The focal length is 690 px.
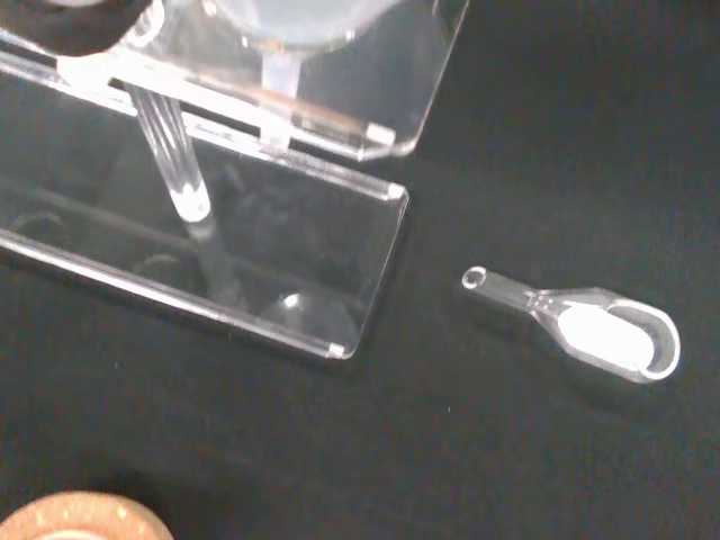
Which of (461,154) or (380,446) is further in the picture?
(461,154)

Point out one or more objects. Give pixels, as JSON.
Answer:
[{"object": "little clear scoop", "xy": [586, 329]}]

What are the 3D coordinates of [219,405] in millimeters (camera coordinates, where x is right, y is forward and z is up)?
(-65, 315, -61)

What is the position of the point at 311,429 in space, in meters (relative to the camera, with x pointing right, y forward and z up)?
(-0.024, 0.314, -0.072)

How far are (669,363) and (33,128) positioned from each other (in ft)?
1.09

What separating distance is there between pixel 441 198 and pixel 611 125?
0.349 ft

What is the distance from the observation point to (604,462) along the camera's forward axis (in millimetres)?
318

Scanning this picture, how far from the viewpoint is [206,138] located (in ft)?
1.17

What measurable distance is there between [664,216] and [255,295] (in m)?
0.21

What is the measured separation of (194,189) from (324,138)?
0.16 meters

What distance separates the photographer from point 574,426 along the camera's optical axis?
1.058 feet

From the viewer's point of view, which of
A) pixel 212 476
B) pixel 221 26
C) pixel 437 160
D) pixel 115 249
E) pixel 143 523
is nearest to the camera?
pixel 221 26

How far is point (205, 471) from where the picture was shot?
30.5cm

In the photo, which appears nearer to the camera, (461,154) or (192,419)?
(192,419)

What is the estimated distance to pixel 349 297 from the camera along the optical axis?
33.5 centimetres

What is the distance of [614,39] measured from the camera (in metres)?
0.40

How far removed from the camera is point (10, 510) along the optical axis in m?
0.29

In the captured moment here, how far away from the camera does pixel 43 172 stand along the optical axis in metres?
0.34
